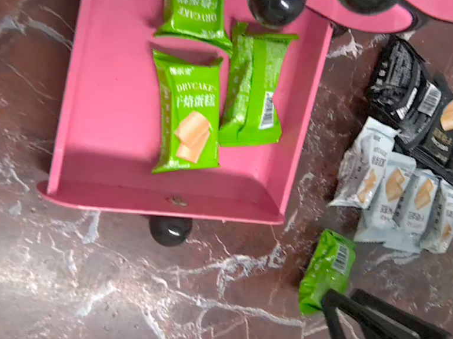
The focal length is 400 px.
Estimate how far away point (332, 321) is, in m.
0.324
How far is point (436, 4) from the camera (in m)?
0.192
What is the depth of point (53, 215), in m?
0.260
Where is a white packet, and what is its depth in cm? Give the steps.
Position in the image: (366, 157)
Endpoints: (348, 206), (378, 122)
Span in the image = sqrt((378 - 348)^2 + (206 - 122)^2) = 89 px
Physical span ≈ 7.7 cm
Depth = focal length * physical span / span in the image = 400 * 7.7 / 89 = 34.6 cm
